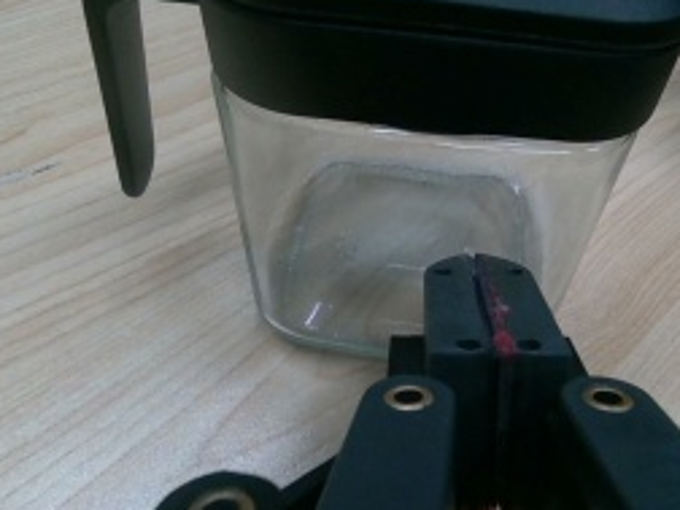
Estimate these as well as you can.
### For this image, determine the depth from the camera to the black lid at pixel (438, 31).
Roughly 7.8 cm.

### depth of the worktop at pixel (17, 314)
The depth is 15.0 cm.

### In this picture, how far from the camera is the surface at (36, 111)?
Around 20.4 cm.

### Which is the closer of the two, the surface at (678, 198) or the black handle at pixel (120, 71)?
The black handle at pixel (120, 71) is closer.

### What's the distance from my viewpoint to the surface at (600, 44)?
Roughly 7.6 cm.

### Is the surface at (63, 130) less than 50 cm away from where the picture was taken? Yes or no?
Yes.

